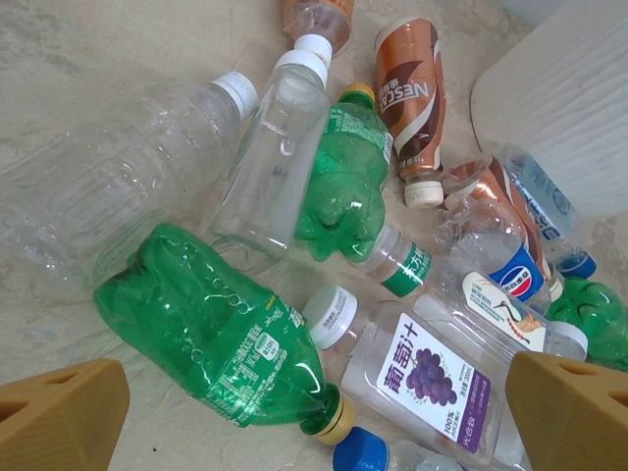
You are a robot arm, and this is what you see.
* **point-to-point distance the grape-label bottle at [432, 383]–the point at [96, 193]:** 22 centimeters
* **nearest pick (the grape-label bottle at [432, 383], the point at [368, 288]):** the grape-label bottle at [432, 383]
* **measured depth of the point at [96, 193]:** 17 centimeters
* **camera proximity the point at [248, 406] vs the point at [342, 352]:** the point at [248, 406]
* **depth at the point at [540, 300]:** 32 centimeters
* **measured distance the point at [368, 288] to the point at [342, 352]:** 7 centimeters
* **the point at [361, 252] observed depth:** 25 centimeters
